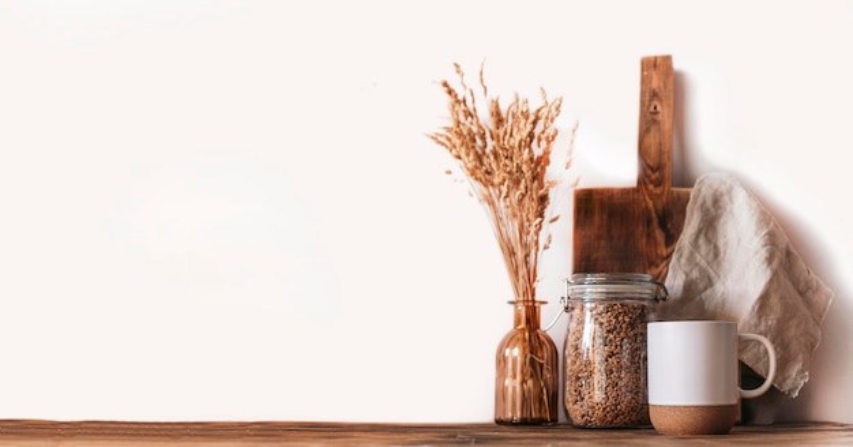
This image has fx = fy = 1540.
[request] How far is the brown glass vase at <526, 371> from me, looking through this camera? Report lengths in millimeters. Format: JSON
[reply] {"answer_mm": 1532}
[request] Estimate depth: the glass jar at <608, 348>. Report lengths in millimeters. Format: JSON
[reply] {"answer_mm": 1472}
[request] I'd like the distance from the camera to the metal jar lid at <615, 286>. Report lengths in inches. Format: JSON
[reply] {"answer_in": 58.6}
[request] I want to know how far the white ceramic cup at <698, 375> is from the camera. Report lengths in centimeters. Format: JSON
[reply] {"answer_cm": 141.6}
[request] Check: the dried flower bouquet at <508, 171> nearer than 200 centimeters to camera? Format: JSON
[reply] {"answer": true}
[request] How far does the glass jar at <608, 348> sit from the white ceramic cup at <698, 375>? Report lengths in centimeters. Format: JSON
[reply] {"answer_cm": 9.7}
